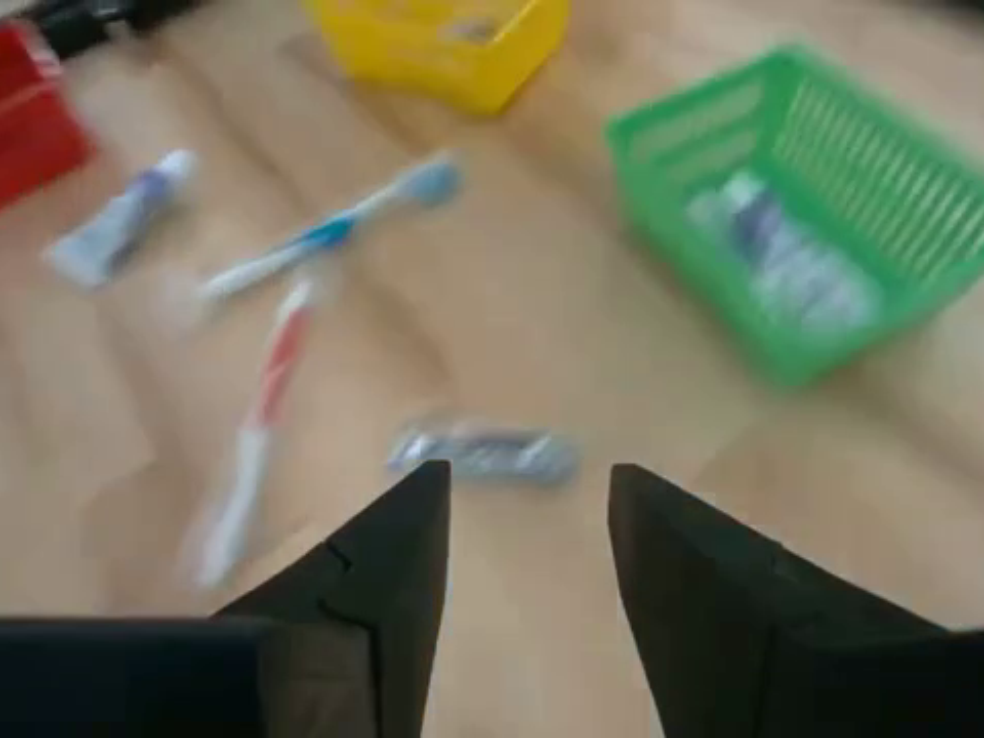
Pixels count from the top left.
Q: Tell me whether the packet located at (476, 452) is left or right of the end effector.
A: left
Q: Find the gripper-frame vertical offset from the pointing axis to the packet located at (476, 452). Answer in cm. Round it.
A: down 8
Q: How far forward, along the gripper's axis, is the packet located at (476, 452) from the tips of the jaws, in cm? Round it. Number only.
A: 17
